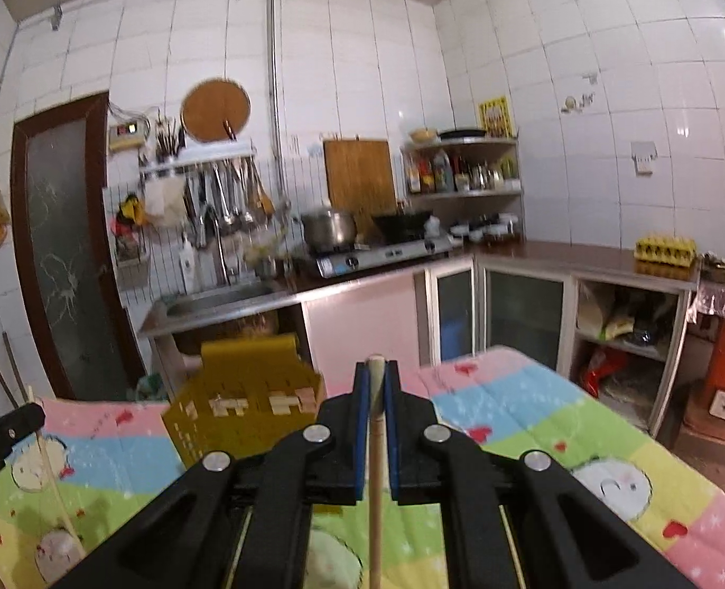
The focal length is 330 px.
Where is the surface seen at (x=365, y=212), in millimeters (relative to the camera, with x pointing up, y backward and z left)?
(452, -1772, -15)

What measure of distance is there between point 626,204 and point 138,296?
8.329ft

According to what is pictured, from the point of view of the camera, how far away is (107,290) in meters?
1.258

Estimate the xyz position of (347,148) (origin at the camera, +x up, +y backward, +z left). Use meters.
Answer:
(0.837, -1.741, 0.091)

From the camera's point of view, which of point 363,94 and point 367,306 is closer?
point 367,306

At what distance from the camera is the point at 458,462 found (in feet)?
0.203

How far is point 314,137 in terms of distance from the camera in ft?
5.431

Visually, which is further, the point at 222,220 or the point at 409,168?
the point at 409,168

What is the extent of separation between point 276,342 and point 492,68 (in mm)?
2267

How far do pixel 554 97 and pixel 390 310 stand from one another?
1.557 m

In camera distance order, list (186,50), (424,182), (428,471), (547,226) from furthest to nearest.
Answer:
(424,182) > (547,226) > (186,50) > (428,471)

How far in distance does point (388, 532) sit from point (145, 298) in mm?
1592

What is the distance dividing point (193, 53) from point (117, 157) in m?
0.684

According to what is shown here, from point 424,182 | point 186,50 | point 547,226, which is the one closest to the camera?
point 186,50

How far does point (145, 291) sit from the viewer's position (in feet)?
4.467

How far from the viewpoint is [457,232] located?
6.646 ft

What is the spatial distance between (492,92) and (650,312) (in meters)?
1.660

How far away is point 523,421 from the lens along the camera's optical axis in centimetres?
34.1

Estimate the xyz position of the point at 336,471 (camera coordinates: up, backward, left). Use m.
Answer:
(-0.040, -0.066, 0.006)

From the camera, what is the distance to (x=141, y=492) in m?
0.274

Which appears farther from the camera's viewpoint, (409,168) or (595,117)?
(409,168)

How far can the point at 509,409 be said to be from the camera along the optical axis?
0.372 m

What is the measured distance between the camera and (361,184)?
5.963 feet
